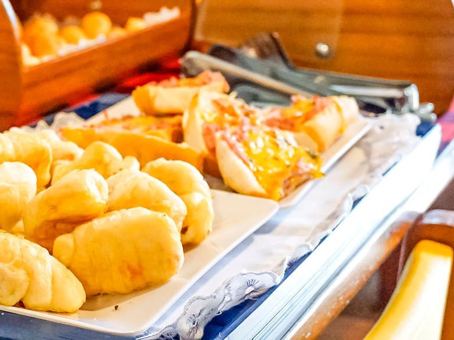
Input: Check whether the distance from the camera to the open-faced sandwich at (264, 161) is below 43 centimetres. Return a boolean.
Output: false
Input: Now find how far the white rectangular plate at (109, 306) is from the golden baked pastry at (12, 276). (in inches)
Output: ~2.5 inches
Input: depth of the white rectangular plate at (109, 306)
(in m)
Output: Its depth is about 0.762 metres.
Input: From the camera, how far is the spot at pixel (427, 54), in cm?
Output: 119.5 centimetres.
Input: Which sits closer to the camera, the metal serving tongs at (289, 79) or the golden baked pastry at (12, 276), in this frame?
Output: That's the golden baked pastry.
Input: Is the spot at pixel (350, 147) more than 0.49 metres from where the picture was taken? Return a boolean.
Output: true
